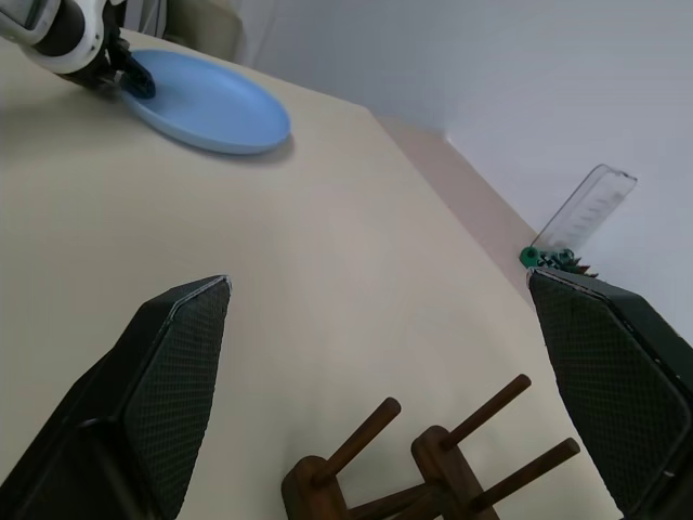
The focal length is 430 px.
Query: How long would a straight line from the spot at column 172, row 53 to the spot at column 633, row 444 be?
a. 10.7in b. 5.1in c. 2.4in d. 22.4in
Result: d.
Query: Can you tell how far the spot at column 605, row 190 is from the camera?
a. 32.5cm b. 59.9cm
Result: b.
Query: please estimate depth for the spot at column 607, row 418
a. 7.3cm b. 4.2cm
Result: a.
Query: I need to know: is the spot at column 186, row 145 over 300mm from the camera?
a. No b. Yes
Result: b.
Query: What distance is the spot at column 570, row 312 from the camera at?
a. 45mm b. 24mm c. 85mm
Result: c.
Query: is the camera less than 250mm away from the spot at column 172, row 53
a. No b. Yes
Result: a.
